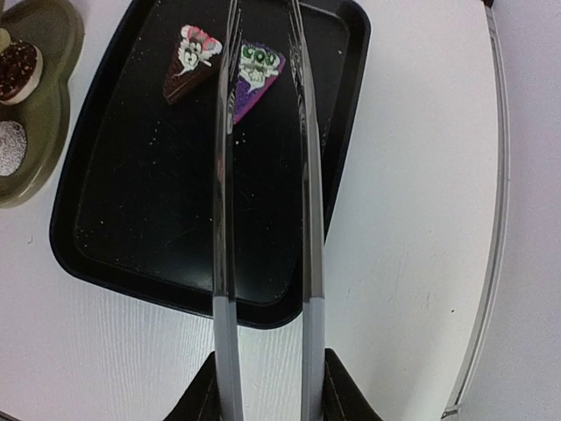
**fingertips to the purple-pink cake, full move in tool frame pls**
left: 0.008 m / up: 0.094 m / forward: 0.201 m

**how far till the fingertips are even with the black tray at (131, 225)**
0.161 m

**Looking at the gripper, is the black tray off to its left or its right?**
left

